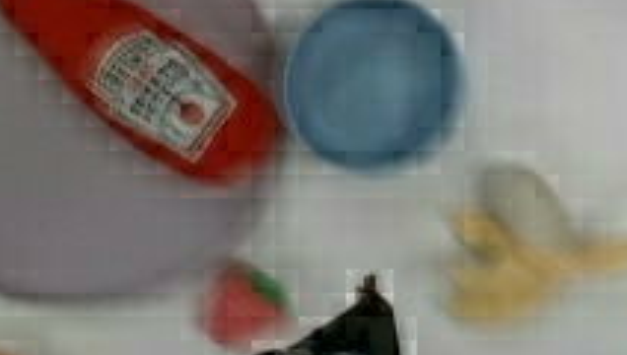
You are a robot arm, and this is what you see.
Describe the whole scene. A red ketchup bottle lies across a large round greyish plate, with a round blue bowl beside it. A red strawberry with a green top sits below them, and a yellow peeled banana with a pale part is on the right. Part of a black gripper shows at the bottom edge, and the picture is rather blurry.
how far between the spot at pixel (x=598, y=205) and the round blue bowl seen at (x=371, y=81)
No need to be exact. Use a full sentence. The spot at pixel (x=598, y=205) and the round blue bowl seen at (x=371, y=81) are 0.16 m apart.
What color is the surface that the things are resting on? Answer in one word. White
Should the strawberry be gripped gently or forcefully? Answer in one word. Gently
